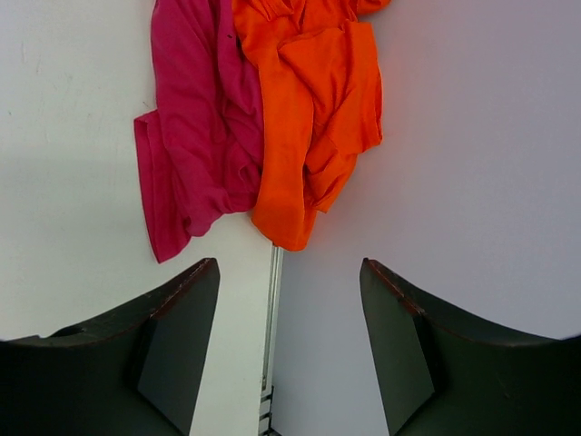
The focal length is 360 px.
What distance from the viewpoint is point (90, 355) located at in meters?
0.06

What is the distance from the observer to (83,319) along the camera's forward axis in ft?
1.08

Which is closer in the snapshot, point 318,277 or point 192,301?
point 192,301

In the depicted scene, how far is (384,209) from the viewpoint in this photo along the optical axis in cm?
44.1

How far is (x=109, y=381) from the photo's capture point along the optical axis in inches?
2.45

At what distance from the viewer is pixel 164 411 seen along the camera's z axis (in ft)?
0.29

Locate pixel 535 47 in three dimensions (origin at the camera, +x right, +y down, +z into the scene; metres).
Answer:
(0.231, -0.157, 0.329)

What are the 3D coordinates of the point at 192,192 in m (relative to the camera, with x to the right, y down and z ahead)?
(-0.091, -0.024, 0.347)

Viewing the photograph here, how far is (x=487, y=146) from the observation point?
36.1cm

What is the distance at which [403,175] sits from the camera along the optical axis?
42.5 centimetres

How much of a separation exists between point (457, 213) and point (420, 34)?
20.9 centimetres

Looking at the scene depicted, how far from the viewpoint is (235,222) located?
0.44 metres

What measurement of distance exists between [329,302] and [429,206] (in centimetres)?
18.8

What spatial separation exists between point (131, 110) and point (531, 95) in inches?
14.86

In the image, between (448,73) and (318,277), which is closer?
(448,73)

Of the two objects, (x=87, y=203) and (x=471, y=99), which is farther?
(x=471, y=99)

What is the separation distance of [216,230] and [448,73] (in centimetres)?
31.3
